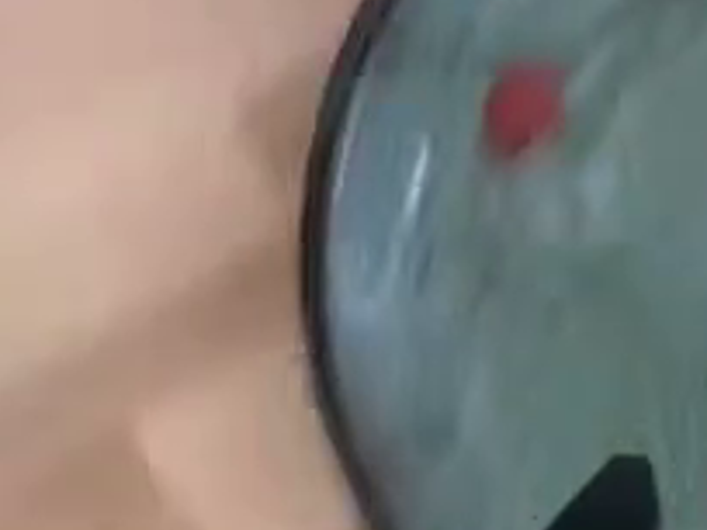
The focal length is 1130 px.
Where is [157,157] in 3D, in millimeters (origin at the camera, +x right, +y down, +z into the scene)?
(-36, -20, 230)

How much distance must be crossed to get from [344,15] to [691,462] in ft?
0.372

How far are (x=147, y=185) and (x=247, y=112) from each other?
0.024 metres

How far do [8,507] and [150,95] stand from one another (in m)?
0.085

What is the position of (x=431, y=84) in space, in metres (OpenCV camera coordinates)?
(0.016, -0.035, 0.220)

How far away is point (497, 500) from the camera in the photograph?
22.4 centimetres

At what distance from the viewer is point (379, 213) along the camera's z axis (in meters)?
0.222

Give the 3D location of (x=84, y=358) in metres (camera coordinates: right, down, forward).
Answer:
(-0.050, 0.018, 0.233)

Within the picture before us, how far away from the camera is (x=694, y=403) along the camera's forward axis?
0.221 metres

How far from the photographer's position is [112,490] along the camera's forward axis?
9.24 inches

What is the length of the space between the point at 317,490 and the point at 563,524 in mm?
154

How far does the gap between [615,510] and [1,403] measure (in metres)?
0.171

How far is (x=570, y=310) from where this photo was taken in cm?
22.3

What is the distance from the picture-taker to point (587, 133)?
0.723 feet

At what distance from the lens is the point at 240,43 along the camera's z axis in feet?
0.750

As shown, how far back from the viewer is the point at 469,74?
0.220 m

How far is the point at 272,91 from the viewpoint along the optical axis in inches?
9.02
